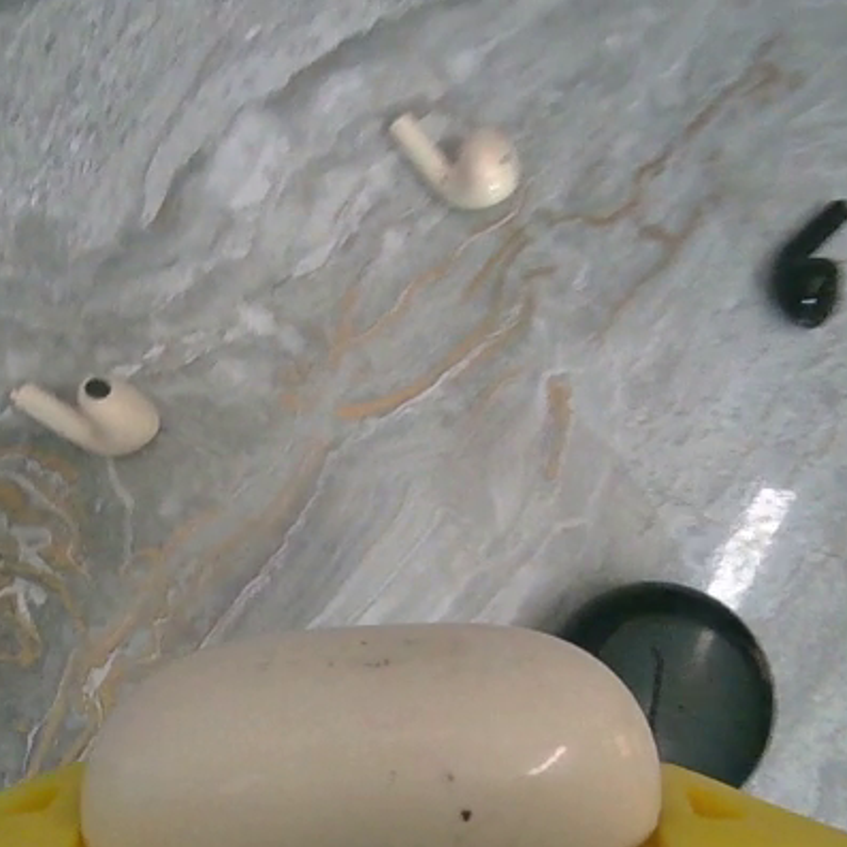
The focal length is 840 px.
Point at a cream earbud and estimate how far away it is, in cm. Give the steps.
Pixel: (481, 176)
Edge pixels: (403, 155), (519, 176)
Size in the image = sqrt((519 - 403)^2 + (176 - 155)^2) = 118 px
True size: about 2.7 cm
Distance from the camera = focal length * true size / size in the image = 840 * 2.7 / 118 = 19.2 cm
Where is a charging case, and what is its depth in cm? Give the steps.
Pixel: (361, 820)
Edge pixels: (82, 821), (656, 821)
Size in the image = 656 - 82 = 574 px
True size: about 4.9 cm
Distance from the camera = focal length * true size / size in the image = 840 * 4.9 / 574 = 7.2 cm
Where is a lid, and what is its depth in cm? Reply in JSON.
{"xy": [361, 760], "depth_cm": 6.6}
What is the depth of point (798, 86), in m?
0.203
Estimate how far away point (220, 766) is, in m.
0.067
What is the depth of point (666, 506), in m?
0.192
